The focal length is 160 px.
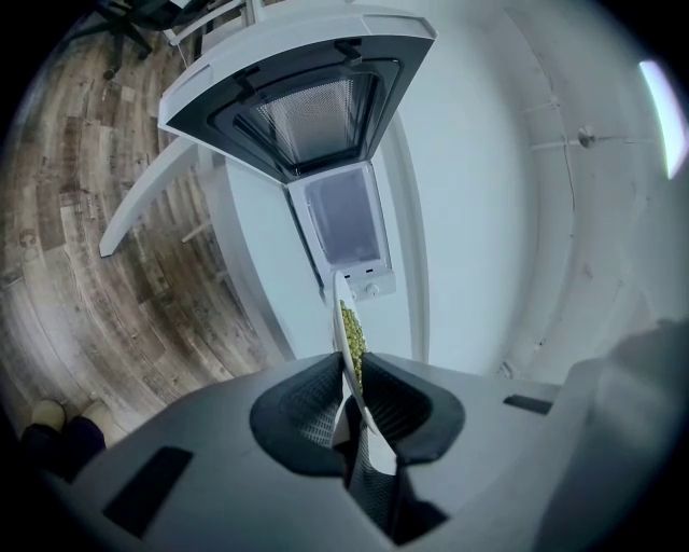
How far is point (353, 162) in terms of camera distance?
14.19 inches

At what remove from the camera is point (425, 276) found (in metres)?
1.36

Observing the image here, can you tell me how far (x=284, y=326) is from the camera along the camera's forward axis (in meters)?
0.25

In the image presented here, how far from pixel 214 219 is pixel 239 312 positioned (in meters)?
1.02

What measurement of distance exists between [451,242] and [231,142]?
1.48 m

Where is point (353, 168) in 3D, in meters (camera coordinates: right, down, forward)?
(0.018, -0.282, 0.387)

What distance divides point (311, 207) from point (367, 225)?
175mm

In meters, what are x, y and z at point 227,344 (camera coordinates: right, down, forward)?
(-0.723, 0.420, 0.818)

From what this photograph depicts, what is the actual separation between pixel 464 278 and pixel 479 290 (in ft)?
0.95

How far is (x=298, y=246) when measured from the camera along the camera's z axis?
1.453ft

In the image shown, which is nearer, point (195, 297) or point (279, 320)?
point (279, 320)

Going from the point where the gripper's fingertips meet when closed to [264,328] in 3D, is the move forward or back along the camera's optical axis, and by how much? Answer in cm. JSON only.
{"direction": "forward", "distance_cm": 12.7}

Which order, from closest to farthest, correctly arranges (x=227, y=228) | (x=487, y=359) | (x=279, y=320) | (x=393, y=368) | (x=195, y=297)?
(x=393, y=368) → (x=227, y=228) → (x=279, y=320) → (x=195, y=297) → (x=487, y=359)

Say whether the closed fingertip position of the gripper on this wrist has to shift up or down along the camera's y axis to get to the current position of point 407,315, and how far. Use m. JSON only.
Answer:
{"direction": "down", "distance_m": 0.362}

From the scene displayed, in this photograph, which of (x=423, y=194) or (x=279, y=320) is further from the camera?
(x=423, y=194)

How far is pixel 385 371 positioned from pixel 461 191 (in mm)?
1511

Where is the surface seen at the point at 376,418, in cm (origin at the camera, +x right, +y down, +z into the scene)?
(1.9, 9.4, 8.6)

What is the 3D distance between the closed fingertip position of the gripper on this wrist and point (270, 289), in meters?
0.18

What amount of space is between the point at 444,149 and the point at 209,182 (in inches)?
57.65

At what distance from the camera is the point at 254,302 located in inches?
8.78

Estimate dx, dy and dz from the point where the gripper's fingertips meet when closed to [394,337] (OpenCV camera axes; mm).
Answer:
(519, 640, 1591)

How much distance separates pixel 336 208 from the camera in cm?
45.3

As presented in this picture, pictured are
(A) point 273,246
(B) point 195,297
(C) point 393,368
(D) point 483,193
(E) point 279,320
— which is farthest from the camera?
(D) point 483,193

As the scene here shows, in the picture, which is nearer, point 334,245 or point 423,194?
point 334,245

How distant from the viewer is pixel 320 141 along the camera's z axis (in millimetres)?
241

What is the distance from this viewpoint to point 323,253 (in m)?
0.51

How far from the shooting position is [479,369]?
1.94 m
